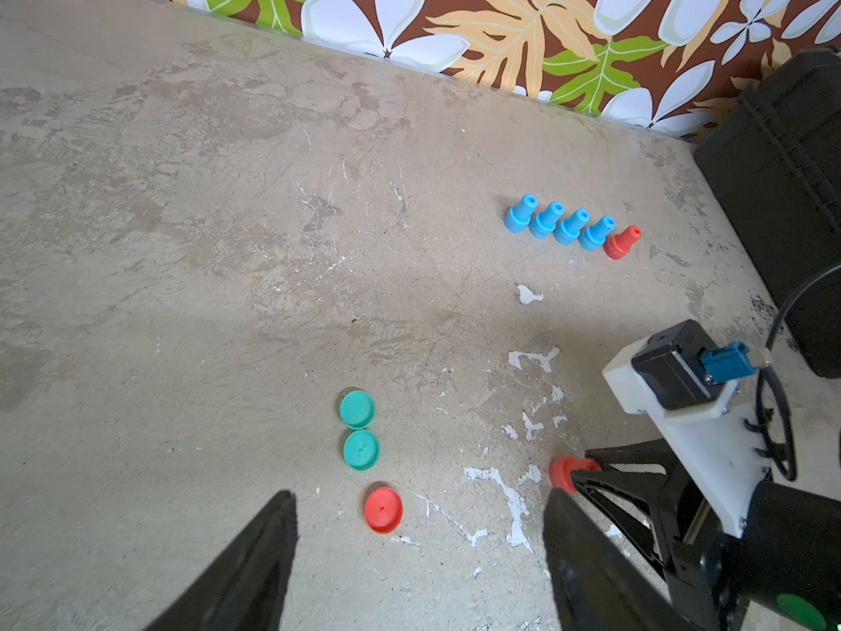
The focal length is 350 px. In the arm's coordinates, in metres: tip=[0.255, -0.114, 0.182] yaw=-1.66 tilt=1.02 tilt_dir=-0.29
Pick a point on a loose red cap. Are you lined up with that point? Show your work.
Loose red cap: at (382, 508)
Going straight down, the gripper lands at: (346, 520)
Error right in the picture ~ 0.025 m
Error up in the picture ~ 0.006 m
Picture right, in the arm's axes = (cos(yaw), sin(yaw)) = (cos(-1.66), sin(-1.66)) = (-0.089, -0.996)
Picture up, in the arm's axes = (-sin(yaw), cos(yaw)) = (0.996, -0.089)
Move = error right * picture right + error up * picture up = 0.025 * (-0.089, -0.996) + 0.006 * (0.996, -0.089) = (0.004, -0.025) m
New position = tip + move = (0.255, -0.114) + (0.004, -0.025) = (0.259, -0.139) m
Distance to move = sqrt(0.004**2 + (-0.025)**2) = 0.025 m
Lined up (within 0.02 m)? 0.025 >= 0.02, so no
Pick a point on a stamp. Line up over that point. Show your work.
Stamp: at (565, 475)
Going straight down, the gripper lands at: (346, 520)
Error right in the picture ~ 0.166 m
Error up in the picture ~ 0.029 m
Picture right, in the arm's axes = (cos(yaw), sin(yaw)) = (cos(-1.66), sin(-1.66)) = (-0.089, -0.996)
Picture up, in the arm's axes = (-sin(yaw), cos(yaw)) = (0.996, -0.089)
Move = error right * picture right + error up * picture up = 0.166 * (-0.089, -0.996) + 0.029 * (0.996, -0.089) = (0.014, -0.168) m
New position = tip + move = (0.255, -0.114) + (0.014, -0.168) = (0.269, -0.282) m
Distance to move = sqrt(0.014**2 + (-0.168)**2) = 0.169 m
Lined up before the move (within 0.02 m)? 0.169 >= 0.02, so no
